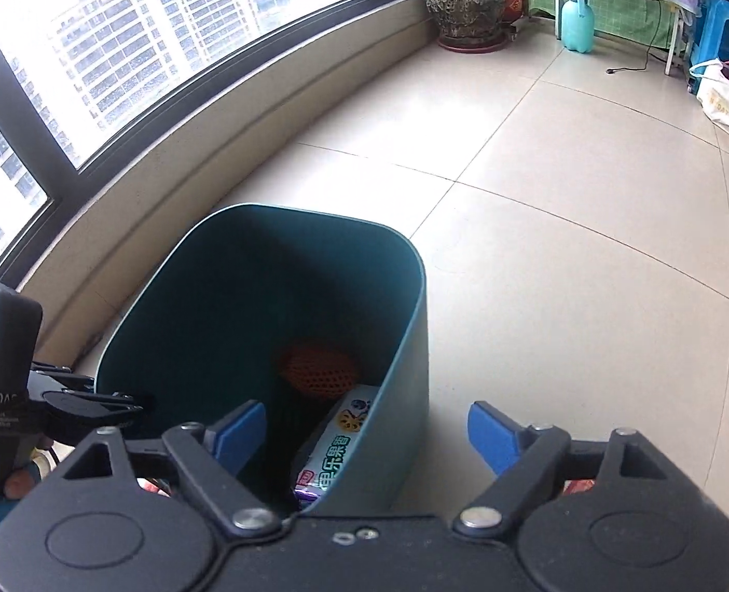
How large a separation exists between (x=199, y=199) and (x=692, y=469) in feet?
3.444

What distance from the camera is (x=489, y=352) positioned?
528 mm

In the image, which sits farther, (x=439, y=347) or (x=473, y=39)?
(x=473, y=39)

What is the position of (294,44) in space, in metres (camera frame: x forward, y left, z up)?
(0.862, 0.189, 0.669)

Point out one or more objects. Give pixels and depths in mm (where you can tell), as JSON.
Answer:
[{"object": "bin", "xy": [413, 326]}, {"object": "potted plant", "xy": [467, 10], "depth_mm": 973}, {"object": "teal spray bottle", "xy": [576, 19], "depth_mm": 954}, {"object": "net", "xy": [320, 371]}, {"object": "wrapper", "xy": [335, 445]}]

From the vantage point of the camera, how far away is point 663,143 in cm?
72.0

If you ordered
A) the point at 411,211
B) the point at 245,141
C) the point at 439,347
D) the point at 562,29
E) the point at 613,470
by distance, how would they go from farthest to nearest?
the point at 562,29 > the point at 245,141 > the point at 411,211 > the point at 439,347 > the point at 613,470

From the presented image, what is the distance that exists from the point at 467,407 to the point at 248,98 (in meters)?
0.799

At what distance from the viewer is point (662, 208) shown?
0.608 meters

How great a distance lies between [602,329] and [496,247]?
22.5 centimetres

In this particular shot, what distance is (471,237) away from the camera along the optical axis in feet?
2.134

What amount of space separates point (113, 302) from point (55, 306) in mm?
138

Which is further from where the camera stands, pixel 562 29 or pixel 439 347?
pixel 562 29

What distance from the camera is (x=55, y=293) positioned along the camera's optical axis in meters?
0.578

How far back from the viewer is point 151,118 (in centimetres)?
66.5

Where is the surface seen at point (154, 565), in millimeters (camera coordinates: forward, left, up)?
(40, 31, -38)

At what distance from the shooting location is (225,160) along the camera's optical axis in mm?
822

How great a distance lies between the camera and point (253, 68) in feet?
2.640
